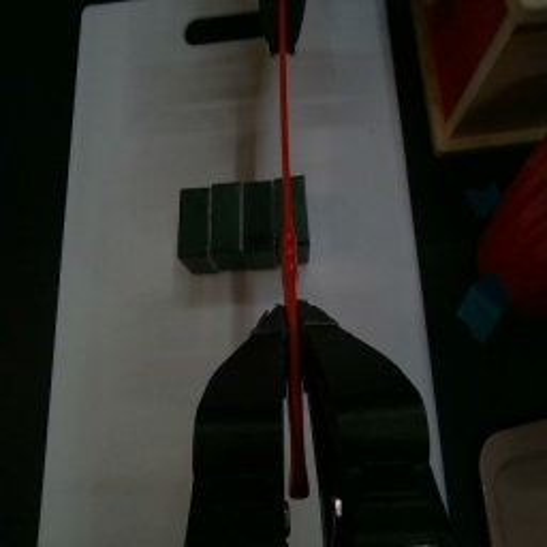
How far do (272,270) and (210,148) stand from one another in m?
0.091

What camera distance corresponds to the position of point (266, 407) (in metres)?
0.075

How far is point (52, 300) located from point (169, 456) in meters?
0.127

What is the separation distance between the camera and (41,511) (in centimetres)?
22.3

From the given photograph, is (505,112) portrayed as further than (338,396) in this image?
Yes

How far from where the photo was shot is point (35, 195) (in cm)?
26.8

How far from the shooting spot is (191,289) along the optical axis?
0.246 m

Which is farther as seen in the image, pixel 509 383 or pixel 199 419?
pixel 509 383

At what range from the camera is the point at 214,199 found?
0.224 meters

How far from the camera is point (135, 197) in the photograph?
26.2cm

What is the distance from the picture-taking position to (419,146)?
0.256m

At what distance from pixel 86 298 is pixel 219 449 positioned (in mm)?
221

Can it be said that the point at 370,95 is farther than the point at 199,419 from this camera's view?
Yes

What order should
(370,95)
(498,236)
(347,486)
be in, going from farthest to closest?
(370,95) > (498,236) > (347,486)

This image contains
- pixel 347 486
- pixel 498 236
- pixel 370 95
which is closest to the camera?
pixel 347 486

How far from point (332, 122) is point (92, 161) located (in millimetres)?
195

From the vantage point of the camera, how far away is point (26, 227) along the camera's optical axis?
0.263m

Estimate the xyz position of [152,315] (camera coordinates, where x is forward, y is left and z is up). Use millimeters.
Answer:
(244, 90, -22)

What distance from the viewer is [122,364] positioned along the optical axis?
239mm

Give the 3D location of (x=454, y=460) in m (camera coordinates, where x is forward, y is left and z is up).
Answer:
(0.215, -0.116, -0.091)

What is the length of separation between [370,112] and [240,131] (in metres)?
0.104

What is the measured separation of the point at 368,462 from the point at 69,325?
0.246m

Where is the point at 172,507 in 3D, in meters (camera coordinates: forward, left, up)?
(0.219, 0.069, -0.116)
